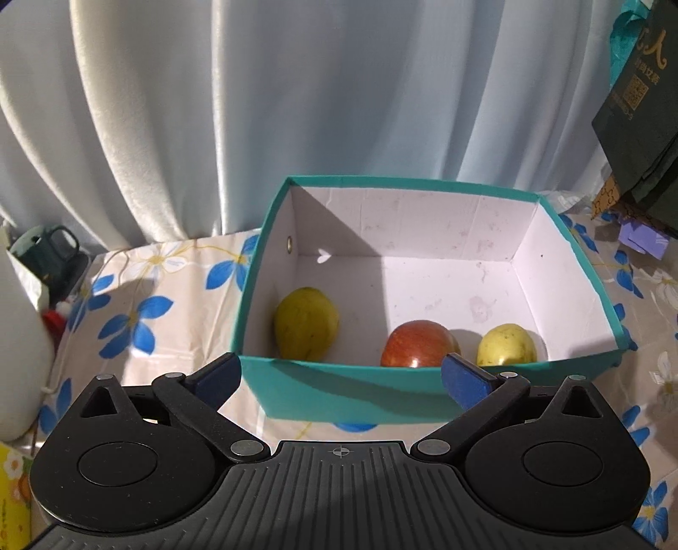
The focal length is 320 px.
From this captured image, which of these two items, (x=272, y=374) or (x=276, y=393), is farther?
(x=276, y=393)

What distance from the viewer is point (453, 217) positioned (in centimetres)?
33.3

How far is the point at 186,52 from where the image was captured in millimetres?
229

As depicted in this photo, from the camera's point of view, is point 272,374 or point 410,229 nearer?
point 272,374

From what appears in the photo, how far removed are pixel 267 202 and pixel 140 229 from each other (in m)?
0.195

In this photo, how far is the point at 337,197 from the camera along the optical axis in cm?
32.0

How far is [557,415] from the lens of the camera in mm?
64

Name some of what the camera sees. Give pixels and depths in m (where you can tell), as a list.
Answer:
- dark green mug (46,245)
- yellow-green fruit (305,323): 0.251 m
- red apple (418,345): 0.228 m
- small yellow fruit (506,345): 0.236 m
- teal box (339,389): 0.184 m

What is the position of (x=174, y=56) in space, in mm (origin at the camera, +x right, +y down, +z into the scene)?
(-165, -224, 227)

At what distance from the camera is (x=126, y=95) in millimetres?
230

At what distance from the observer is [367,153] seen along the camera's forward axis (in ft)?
1.291

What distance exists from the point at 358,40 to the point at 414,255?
26.1 centimetres

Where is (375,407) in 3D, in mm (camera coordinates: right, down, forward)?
(25, 89, 207)

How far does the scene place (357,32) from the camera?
0.264 m

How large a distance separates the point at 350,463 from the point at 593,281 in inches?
10.81

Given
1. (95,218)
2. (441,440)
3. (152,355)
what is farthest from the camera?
(95,218)

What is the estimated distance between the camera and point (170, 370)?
272 millimetres

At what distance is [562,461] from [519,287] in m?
0.347
